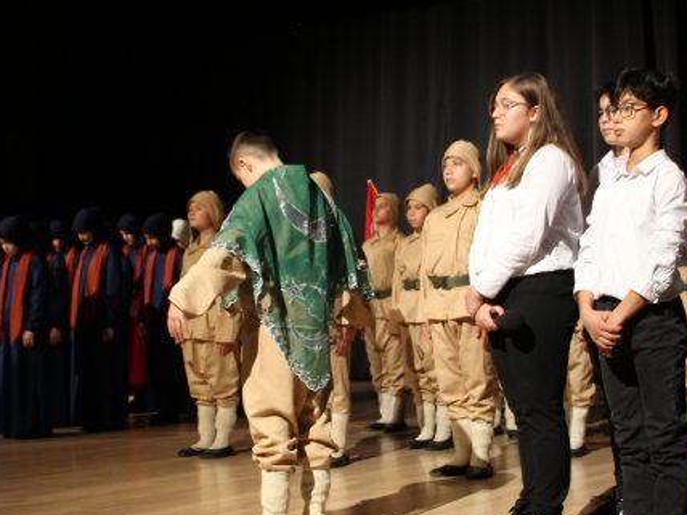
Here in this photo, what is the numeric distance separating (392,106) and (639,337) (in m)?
7.92

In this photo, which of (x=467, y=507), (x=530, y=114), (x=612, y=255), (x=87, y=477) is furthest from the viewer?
(x=87, y=477)

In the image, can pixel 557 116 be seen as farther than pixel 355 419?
No

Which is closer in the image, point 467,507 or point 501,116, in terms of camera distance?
point 501,116

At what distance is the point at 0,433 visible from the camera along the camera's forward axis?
6908mm

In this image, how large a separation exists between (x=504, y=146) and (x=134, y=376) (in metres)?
5.16

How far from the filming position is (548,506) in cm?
327

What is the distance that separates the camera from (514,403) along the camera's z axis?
3.26 m

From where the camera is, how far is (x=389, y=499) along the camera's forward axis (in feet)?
14.2

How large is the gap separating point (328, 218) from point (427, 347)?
2189 millimetres

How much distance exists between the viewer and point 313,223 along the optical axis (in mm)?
3466

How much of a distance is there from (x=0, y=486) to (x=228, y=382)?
52.6 inches

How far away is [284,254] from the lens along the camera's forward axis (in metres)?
3.42

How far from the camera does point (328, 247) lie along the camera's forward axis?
3500mm

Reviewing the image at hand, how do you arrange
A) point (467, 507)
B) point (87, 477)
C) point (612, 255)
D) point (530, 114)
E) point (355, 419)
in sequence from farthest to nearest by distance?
point (355, 419)
point (87, 477)
point (467, 507)
point (530, 114)
point (612, 255)

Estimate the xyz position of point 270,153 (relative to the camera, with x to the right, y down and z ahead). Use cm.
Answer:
(-24, -34, 361)

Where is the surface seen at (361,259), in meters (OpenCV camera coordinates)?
(0.06, 0.01, 3.73)

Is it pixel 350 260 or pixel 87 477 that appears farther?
pixel 87 477

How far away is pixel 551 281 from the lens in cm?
320

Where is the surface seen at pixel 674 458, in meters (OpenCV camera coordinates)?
(0.82, 0.50, 2.76)

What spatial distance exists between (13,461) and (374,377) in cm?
242

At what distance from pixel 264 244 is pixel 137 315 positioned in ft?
15.3

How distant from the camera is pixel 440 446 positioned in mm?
5827
